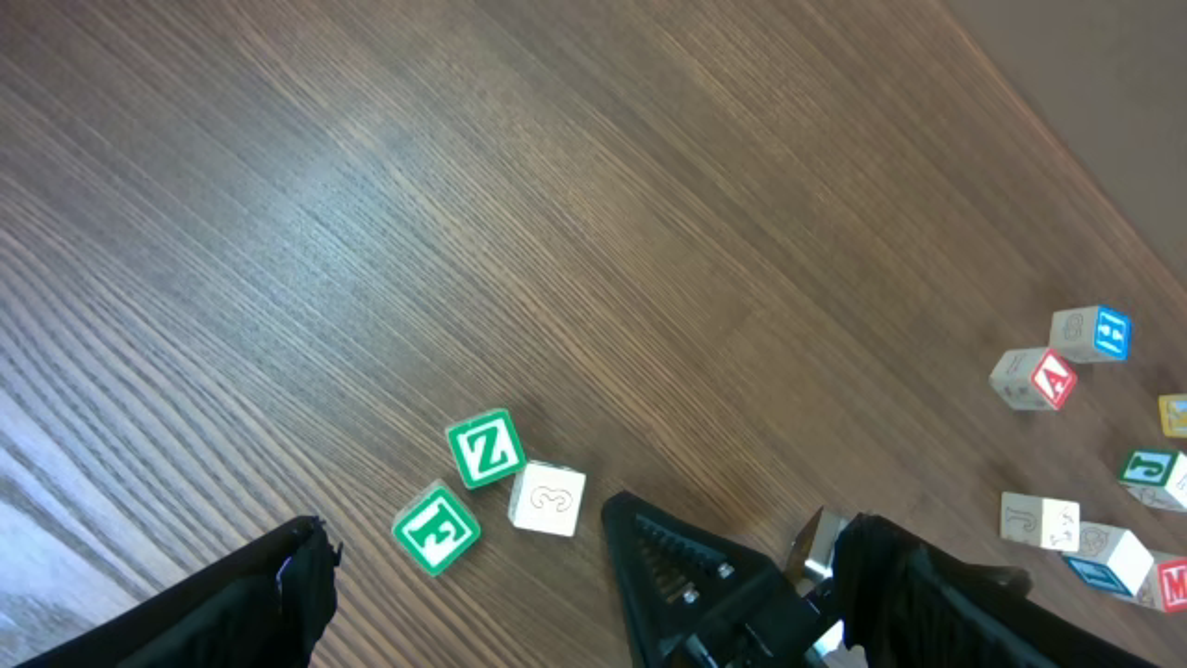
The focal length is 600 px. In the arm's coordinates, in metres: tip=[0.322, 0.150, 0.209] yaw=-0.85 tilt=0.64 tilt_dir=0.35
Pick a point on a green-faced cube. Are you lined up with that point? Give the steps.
Green-faced cube: pixel (485, 438)
Where the gripper would land if lowered straight down: (485, 461)
Gap right in the picture ~ -0.001 m
Gap up in the picture ~ 0.010 m
Picture right, in the arm's axes = (cos(yaw), sin(yaw)) = (cos(-0.85), sin(-0.85)) = (0.660, -0.751)
Picture up, in the arm's axes = (-sin(yaw), cos(yaw)) = (0.751, 0.660)
Move = gap right * picture right + gap up * picture up = -0.001 * (0.660, -0.751) + 0.010 * (0.751, 0.660) = (0.007, 0.007) m
Target = tip + move = (0.322, 0.150) + (0.007, 0.007) = (0.329, 0.157) m
Distance to move = sqrt(0.007**2 + 0.007**2) = 0.010 m
Lined up (within 0.02 m)? 0.010 < 0.02, so yes
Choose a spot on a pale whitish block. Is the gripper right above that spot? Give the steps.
Pale whitish block: pixel (1041, 520)
Where the gripper would land if lowered straight down: (485, 461)
Gap right in the picture ~ 0.337 m
Gap up in the picture ~ -0.041 m
Picture right, in the arm's axes = (cos(yaw), sin(yaw)) = (cos(-0.85), sin(-0.85)) = (0.660, -0.751)
Picture up, in the arm's axes = (-sin(yaw), cos(yaw)) = (0.751, 0.660)
Move = gap right * picture right + gap up * picture up = 0.337 * (0.660, -0.751) + (-0.041) * (0.751, 0.660) = (0.192, -0.280) m
Target = tip + move = (0.322, 0.150) + (0.192, -0.280) = (0.514, -0.130) m
Distance to move = sqrt(0.192**2 + (-0.280)**2) = 0.340 m
Lined up (within 0.02 m)? 0.340 >= 0.02, so no
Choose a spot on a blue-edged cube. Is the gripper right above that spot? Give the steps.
Blue-edged cube: pixel (1089, 331)
Where the gripper would land if lowered straight down: (485, 461)
Gap right in the picture ~ 0.388 m
Gap up in the picture ~ 0.078 m
Picture right, in the arm's axes = (cos(yaw), sin(yaw)) = (cos(-0.85), sin(-0.85)) = (0.660, -0.751)
Picture up, in the arm's axes = (-sin(yaw), cos(yaw)) = (0.751, 0.660)
Move = gap right * picture right + gap up * picture up = 0.388 * (0.660, -0.751) + 0.078 * (0.751, 0.660) = (0.315, -0.240) m
Target = tip + move = (0.322, 0.150) + (0.315, -0.240) = (0.637, -0.090) m
Distance to move = sqrt(0.315**2 + (-0.240)**2) = 0.396 m
Lined up (within 0.02 m)? 0.396 >= 0.02, so no
